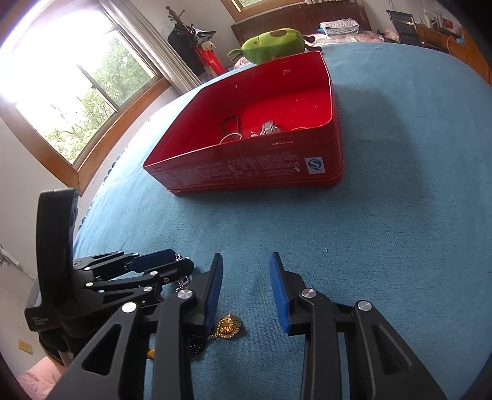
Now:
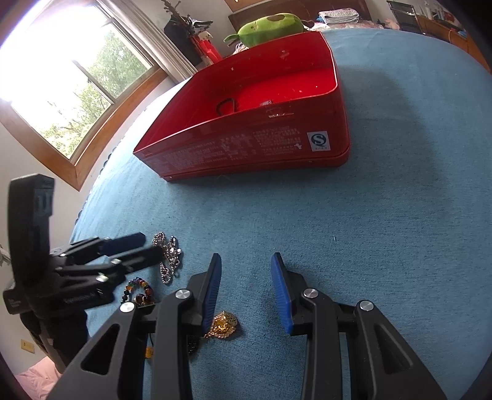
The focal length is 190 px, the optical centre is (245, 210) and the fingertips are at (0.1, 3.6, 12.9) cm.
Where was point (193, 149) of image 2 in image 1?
[202, 168]
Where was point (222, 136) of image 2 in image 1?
[229, 158]
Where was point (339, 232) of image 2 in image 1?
[331, 245]
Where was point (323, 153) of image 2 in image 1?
[318, 175]
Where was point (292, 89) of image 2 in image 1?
[293, 109]
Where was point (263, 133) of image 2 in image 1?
[266, 158]
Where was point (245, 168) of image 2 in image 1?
[249, 187]
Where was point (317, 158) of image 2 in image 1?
[313, 180]
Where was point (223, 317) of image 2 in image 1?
[228, 319]
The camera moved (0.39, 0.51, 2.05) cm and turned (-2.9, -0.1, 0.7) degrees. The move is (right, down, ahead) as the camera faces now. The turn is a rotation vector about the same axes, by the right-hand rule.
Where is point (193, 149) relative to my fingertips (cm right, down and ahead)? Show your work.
Same point in image 1: (202, 168)
Lens distortion: small
Without the rotation = (202, 168) rotated by (2.9, 0.1, -0.7) degrees = (201, 158)
Disparity in y = 158 − 149 = 9 px, too small to triangulate
Depth by eye ≈ 17.3 cm
Right of the camera ≈ -5.0 cm
Down from the camera ≈ -5.9 cm
From the fingertips = (right, down, depth) − fingertips = (-5.0, -5.9, 17.3) − (0.1, 3.6, 12.9) = (-5.1, -9.5, 4.4) cm
If I closed now, would that point be between the fingertips? no
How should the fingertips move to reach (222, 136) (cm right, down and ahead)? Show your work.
Same point in image 1: (229, 158)
Lens distortion: too large to triangulate
Depth by eye ≈ 14.8 cm
Right of the camera ≈ -1.9 cm
Down from the camera ≈ -6.1 cm
From the fingertips = (right, down, depth) − fingertips = (-1.9, -6.1, 14.8) − (0.1, 3.6, 12.9) = (-2.0, -9.7, 1.9) cm
If I closed now, would that point be between the fingertips? no
